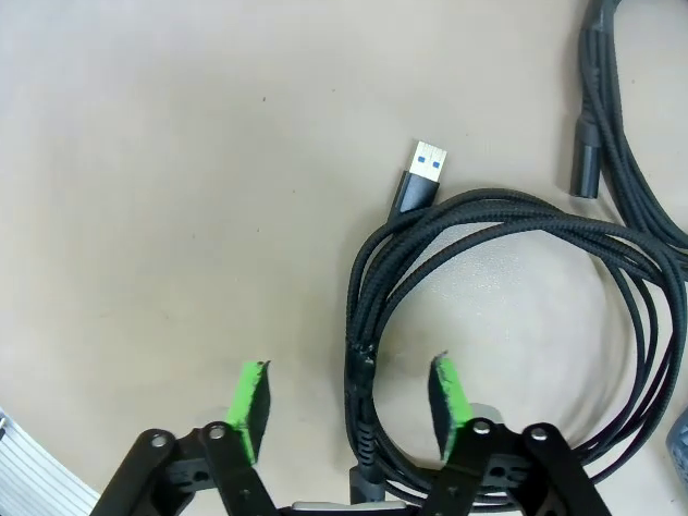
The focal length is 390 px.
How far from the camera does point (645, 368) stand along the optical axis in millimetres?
152

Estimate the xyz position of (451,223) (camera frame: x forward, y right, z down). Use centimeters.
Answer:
(13.3, 3.7, -1.2)

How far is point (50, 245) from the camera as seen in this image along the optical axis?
15.1cm

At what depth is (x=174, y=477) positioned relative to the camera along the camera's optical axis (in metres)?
0.084

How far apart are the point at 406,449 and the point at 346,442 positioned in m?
0.030

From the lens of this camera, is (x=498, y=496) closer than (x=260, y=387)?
No

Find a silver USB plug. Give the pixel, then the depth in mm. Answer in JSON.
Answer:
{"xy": [428, 168], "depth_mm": 142}

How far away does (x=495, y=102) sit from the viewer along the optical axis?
13.9cm

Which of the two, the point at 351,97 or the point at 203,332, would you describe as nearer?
the point at 351,97

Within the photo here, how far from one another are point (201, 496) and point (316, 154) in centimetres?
19.6

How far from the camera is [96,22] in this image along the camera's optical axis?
4.97 inches

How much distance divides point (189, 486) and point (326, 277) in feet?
0.304

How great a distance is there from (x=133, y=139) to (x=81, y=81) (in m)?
0.042

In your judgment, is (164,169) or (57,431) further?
(57,431)

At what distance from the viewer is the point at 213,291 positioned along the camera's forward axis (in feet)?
0.513

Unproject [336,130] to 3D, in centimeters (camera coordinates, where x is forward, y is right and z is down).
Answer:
(14.2, -0.3, -4.8)

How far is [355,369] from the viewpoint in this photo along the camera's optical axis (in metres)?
0.150

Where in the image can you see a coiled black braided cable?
(359,312)

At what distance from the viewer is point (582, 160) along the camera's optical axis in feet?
0.435
